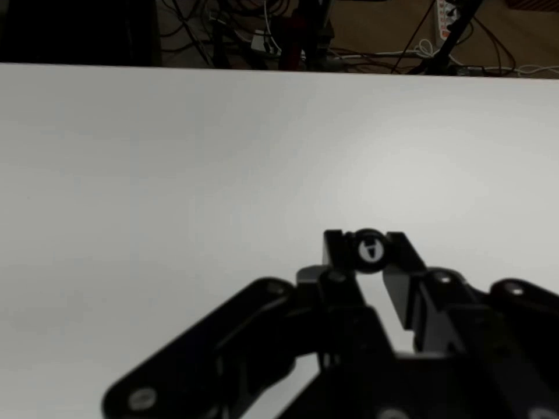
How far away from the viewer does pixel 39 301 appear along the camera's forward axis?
0.884 feet

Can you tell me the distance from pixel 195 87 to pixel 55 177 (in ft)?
0.43

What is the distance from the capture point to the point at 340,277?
127mm

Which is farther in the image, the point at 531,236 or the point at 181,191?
the point at 531,236

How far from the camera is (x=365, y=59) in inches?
55.22

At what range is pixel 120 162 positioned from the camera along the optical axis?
1.055 feet

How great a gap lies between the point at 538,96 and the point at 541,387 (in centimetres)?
43.5

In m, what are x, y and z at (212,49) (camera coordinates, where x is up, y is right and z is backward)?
(0.494, -0.206, -1.322)

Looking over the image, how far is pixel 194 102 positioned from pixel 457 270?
0.820ft

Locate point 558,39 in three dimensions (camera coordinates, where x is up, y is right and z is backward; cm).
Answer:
(67.6, 110.8, -167.2)

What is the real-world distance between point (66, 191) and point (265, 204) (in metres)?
0.14

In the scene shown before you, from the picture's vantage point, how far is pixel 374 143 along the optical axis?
0.37 metres

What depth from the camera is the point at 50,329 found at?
0.26m

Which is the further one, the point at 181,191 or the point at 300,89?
the point at 300,89

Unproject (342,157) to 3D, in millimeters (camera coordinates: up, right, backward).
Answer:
(43, 52, -355)

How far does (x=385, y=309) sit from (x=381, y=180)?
10.8cm

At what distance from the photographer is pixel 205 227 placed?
0.31 meters

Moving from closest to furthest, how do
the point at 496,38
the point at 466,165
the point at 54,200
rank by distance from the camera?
the point at 54,200
the point at 466,165
the point at 496,38

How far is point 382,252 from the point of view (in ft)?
0.51

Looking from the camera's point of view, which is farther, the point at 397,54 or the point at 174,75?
the point at 397,54

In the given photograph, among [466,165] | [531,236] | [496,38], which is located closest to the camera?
[531,236]

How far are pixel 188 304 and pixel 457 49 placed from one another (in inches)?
62.78

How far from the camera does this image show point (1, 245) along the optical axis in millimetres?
281
